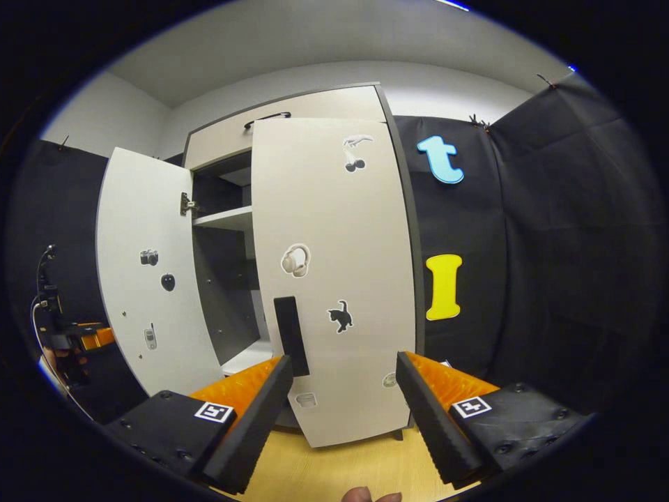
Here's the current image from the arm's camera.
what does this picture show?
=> a robot gripper's view of a tall pale cabinet with its doors partly open, standing against black fabric.
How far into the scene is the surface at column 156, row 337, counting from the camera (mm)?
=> The depth is 302 millimetres.
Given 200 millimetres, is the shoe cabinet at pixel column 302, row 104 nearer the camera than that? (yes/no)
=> no
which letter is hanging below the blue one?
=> the yellow letter i is below the blue t.
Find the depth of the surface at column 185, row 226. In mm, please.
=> Close to 446 millimetres.
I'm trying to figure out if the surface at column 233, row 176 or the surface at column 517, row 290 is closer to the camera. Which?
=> The closer one is the surface at column 233, row 176.
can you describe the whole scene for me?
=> a tall cabinet with pale doors and dark grey sides stands on a light wood floor, with its left door swung open to show mostly bare shelves. the doors have small stickers on them, and two colourful letters hang on the black fabric to the right. two black and orange gripper fingers reach in from the bottom, and a bit of someone's fingers shows at the lower edge.
